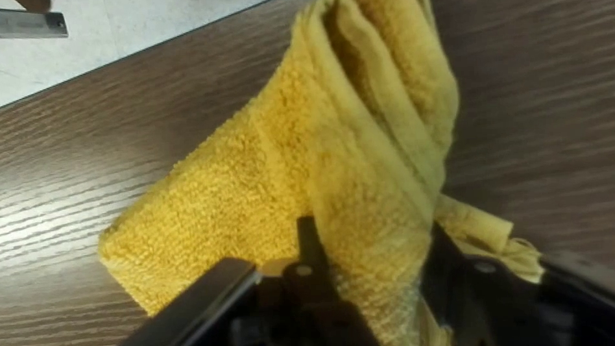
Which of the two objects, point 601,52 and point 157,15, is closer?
point 601,52

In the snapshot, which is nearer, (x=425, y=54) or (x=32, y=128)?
(x=425, y=54)

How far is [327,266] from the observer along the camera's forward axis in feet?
0.471

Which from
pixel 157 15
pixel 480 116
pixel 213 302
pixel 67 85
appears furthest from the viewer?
pixel 157 15

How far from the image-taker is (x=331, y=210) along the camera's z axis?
5.68 inches

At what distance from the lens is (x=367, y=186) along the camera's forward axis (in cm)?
13.9

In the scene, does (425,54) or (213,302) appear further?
(425,54)

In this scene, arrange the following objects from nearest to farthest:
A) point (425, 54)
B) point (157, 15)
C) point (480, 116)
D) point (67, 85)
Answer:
1. point (425, 54)
2. point (480, 116)
3. point (67, 85)
4. point (157, 15)

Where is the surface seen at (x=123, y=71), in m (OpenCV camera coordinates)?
(-0.076, -0.042, 0.197)

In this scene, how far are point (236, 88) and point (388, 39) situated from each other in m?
0.068

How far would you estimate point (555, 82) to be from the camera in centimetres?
15.9

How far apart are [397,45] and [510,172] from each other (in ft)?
0.213

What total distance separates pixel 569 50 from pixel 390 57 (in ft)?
0.198

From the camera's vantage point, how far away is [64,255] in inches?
9.27

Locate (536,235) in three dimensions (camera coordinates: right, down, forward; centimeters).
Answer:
(8.3, 2.3, 17.4)

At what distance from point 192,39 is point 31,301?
0.175m

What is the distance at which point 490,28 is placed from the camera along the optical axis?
0.523ft

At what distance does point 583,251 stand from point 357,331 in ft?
0.383

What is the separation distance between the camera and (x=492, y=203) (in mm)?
175

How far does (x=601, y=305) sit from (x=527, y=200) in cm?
6.8

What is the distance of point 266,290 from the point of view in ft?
0.413

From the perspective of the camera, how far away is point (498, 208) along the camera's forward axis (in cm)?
17.5

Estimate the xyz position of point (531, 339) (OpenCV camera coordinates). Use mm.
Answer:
(42, 31, 89)
